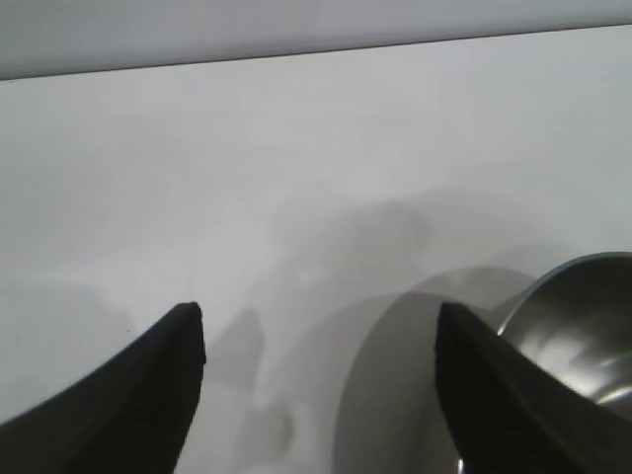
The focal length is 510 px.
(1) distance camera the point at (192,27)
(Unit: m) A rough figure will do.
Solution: Roughly 0.29 m
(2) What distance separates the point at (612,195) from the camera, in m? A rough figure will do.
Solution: Roughly 0.41 m
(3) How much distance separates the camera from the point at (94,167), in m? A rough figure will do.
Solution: Roughly 0.26 m
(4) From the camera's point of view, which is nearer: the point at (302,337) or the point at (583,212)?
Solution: The point at (302,337)
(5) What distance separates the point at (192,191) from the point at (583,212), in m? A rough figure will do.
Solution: Roughly 0.29 m
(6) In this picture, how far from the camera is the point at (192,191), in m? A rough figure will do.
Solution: Roughly 0.28 m
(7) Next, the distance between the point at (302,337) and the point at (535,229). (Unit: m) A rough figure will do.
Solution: Roughly 0.19 m
